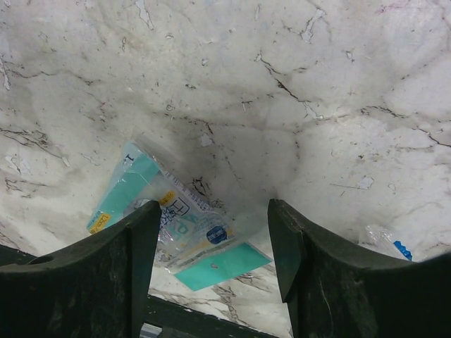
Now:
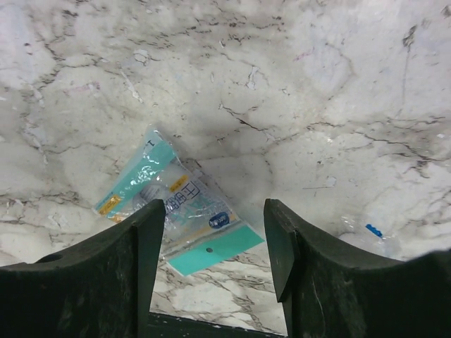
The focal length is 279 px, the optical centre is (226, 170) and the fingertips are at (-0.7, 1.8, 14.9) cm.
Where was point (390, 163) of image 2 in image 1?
[445, 174]
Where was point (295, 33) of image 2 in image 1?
out of view
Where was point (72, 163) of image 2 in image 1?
[43, 95]
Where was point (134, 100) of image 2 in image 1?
[141, 23]
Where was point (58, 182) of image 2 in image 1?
[23, 116]
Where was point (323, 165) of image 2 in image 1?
[364, 162]
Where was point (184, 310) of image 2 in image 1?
[155, 289]
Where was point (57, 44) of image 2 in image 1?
out of view
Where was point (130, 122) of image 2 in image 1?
[131, 55]
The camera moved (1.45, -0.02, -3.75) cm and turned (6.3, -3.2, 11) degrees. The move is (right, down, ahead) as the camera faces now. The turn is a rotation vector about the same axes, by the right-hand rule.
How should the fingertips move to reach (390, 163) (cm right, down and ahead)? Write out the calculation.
Same point in image 1: (445, 174)
Lens distortion: small
With the camera's turn undone = (445, 174) rotated by (-6.3, 3.2, -11) degrees = (471, 160)
Shift in x = 471 - 390 = 81 px
Pixels from centre = 471 - 226 = 245 px
Depth = (focal length × move right - pixels from centre × move ahead) / shift = (279 × 1.45 - 245 × (-3.75)) / 81 = (404.55 - (-918.75)) / 81 = 1323.3 / 81 = 16.3 cm
Right of the camera = (x - centre x) × depth / focal length = (390 - 226) × 16.3 / 279 = 9.6 cm
Down from the camera = (y - centre y) × depth / focal length = (163 - 170) × 16.3 / 279 = -0.4 cm
Offset = (right, down, depth) - fingertips = (9.6, -0.4, 16.3) - (-0.7, 1.8, 14.9) = (10.3, -2.2, 1.4) cm
Between the fingers? no
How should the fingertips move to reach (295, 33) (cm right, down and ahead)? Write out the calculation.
Same point in image 1: out of view, so can't triangulate
Estimated depth ≈ 13.3 cm
Right of the camera = (x - centre x) × depth / focal length = (295 - 226) × 13.3 / 279 = 3.3 cm
Down from the camera = (y - centre y) × depth / focal length = (33 - 170) × 13.3 / 279 = -6.5 cm
Offset = (right, down, depth) - fingertips = (3.3, -6.5, 13.3) - (-0.7, 1.8, 14.9) = (4.0, -8.3, -1.6) cm
Between the fingers? no
